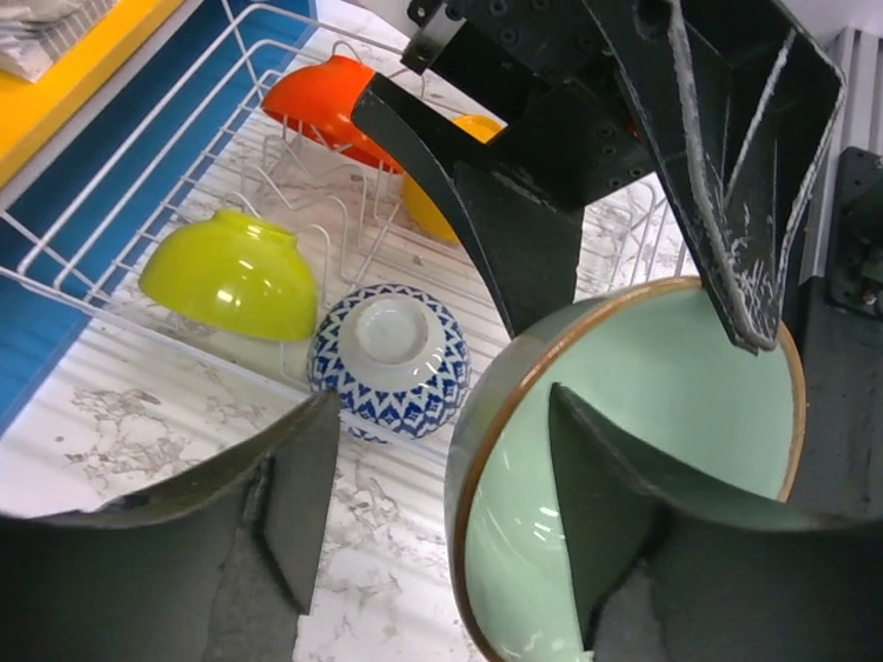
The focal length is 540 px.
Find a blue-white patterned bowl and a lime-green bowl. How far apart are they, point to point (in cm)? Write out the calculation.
Blue-white patterned bowl: at (391, 350), depth ≈ 33.9 cm
Lime-green bowl: at (231, 272), depth ≈ 31.3 cm
Difference across the image ≈ 10.1 cm
Depth difference = 33.9 - 31.3 = 2.6 cm
Straight-line distance = √(difference across the image² + depth difference²) = √(10.1² + 2.6²) = 10.4 cm
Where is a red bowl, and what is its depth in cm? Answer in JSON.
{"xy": [318, 95], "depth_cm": 35.9}
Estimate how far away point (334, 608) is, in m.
0.351
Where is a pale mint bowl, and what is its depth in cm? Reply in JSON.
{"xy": [649, 355], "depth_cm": 15.9}
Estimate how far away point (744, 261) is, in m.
0.131
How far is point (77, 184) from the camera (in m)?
0.443
